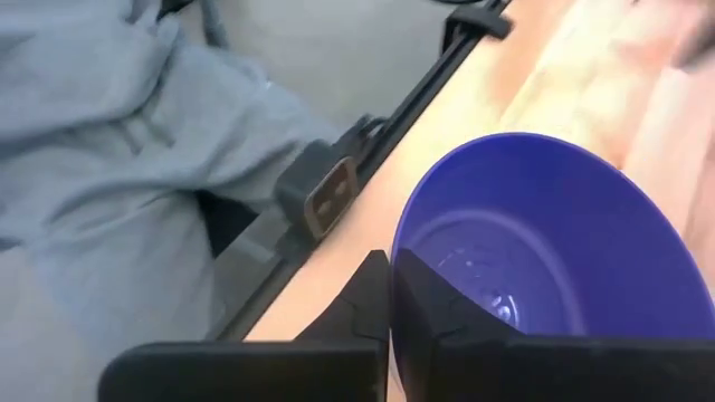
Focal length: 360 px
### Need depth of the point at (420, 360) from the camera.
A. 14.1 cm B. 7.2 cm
B

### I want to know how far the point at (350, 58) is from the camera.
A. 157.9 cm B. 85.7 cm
A

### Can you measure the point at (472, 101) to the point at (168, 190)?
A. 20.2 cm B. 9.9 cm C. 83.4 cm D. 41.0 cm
D

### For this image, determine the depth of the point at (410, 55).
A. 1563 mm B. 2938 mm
A

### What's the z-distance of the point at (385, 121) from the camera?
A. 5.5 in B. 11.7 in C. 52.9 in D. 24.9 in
B

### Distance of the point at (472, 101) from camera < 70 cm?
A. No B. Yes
B

